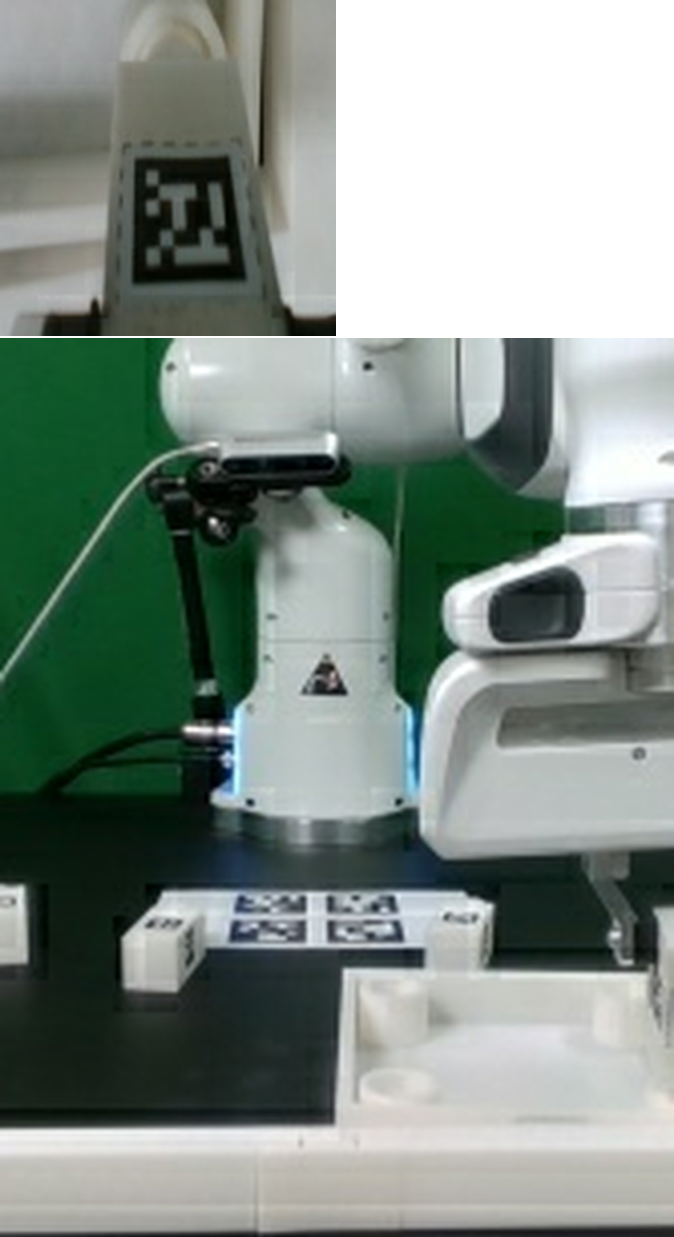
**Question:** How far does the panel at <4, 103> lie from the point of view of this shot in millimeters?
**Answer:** 162 millimeters

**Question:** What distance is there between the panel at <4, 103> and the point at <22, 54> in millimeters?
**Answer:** 12 millimeters

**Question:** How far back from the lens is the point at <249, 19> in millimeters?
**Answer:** 151 millimeters

